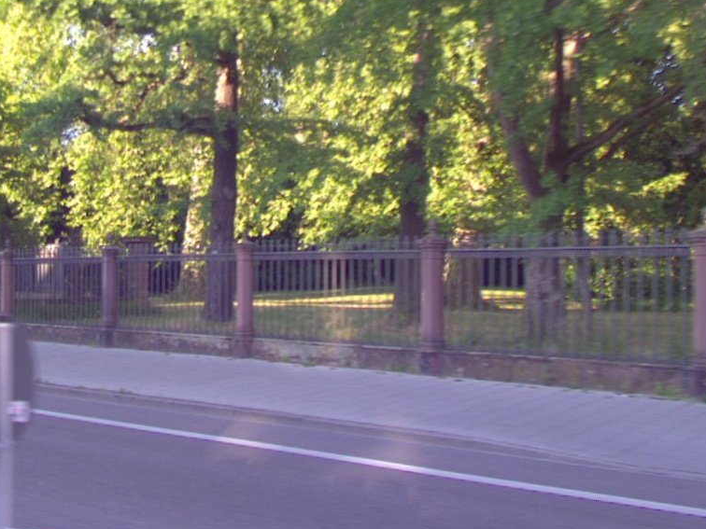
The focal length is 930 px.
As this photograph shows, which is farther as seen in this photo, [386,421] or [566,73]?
[566,73]

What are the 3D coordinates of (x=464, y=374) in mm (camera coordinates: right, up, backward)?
(1530, -1545, -14227)

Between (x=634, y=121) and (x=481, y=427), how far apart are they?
856 cm

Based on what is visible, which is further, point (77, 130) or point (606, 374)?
point (77, 130)

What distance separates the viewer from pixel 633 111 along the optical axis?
55.6 feet

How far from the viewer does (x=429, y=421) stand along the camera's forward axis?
35.1ft

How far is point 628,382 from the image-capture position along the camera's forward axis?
1306cm

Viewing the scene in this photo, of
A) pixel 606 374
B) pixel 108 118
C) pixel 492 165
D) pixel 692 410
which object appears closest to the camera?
pixel 692 410

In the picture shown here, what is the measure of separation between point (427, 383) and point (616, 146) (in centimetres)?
665

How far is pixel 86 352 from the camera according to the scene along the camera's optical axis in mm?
17961

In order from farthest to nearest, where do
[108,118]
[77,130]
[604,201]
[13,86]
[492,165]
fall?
[492,165] > [13,86] > [77,130] > [108,118] > [604,201]

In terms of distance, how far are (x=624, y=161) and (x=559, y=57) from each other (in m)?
4.06

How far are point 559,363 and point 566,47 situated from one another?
172 inches

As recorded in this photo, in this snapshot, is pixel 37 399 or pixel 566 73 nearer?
pixel 37 399

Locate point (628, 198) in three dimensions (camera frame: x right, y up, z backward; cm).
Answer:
(456, 111, -1753)

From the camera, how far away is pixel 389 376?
47.1 ft

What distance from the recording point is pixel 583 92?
17476 millimetres

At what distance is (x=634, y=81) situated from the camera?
17172mm

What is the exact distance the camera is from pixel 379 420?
1072 centimetres

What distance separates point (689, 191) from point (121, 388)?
32848 millimetres

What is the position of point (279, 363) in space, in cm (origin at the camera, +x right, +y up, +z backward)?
(-128, -166, -1616)

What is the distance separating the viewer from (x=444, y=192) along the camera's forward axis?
2066 centimetres

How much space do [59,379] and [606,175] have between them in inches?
389
